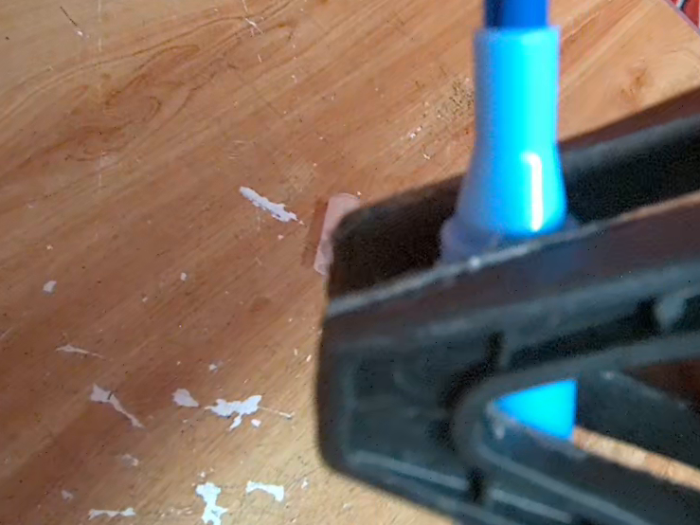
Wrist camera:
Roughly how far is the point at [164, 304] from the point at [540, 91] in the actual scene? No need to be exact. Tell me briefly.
Around 0.25 m.
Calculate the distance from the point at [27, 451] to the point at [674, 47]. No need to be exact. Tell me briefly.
roughly 0.48 m
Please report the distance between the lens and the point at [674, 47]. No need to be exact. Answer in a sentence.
Its depth is about 0.46 m.
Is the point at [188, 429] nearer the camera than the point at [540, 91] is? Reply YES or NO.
NO.
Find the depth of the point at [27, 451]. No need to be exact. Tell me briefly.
Around 0.26 m.
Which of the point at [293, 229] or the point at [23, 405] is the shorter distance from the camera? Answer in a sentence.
The point at [23, 405] is closer.
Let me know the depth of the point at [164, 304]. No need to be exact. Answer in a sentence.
Its depth is about 0.29 m.
